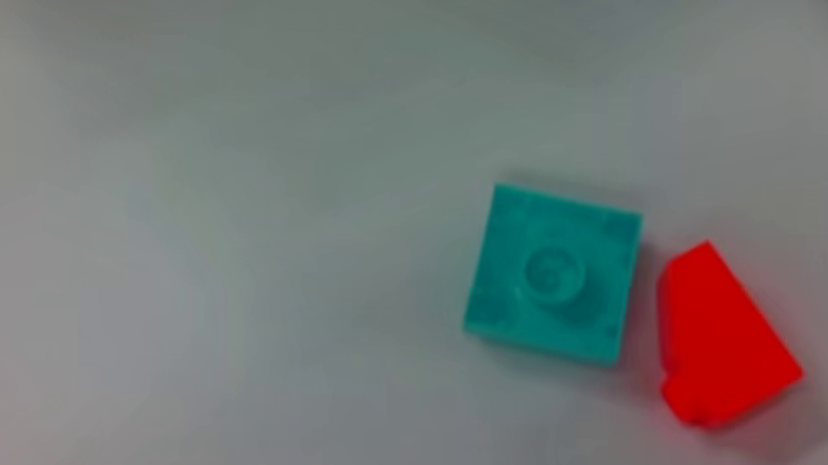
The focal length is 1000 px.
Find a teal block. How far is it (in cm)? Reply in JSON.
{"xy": [553, 283], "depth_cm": 21.7}
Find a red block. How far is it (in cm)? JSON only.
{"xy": [725, 362], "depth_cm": 20.2}
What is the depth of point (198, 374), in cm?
22.1
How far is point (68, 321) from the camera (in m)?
0.228
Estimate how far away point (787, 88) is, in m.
0.235
